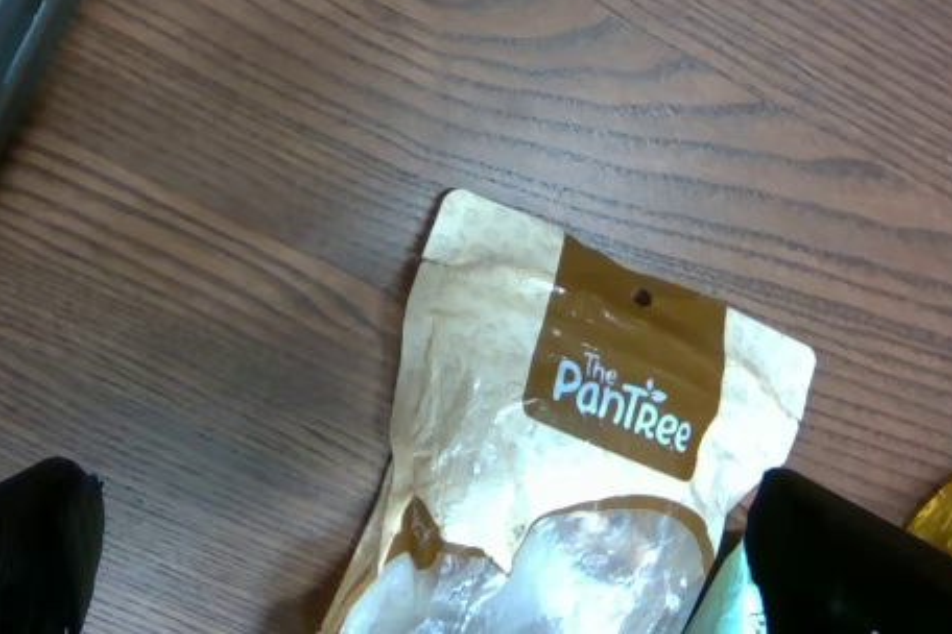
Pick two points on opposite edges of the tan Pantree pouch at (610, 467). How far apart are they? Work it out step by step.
True span ≈ 12.5 cm
Edge pixels: (392, 410), (738, 501)
Apparent span = √((738 - 392)² + (501 - 410)²) = 358 px
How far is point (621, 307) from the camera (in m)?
0.228
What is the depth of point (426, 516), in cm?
20.8
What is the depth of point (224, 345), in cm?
23.3
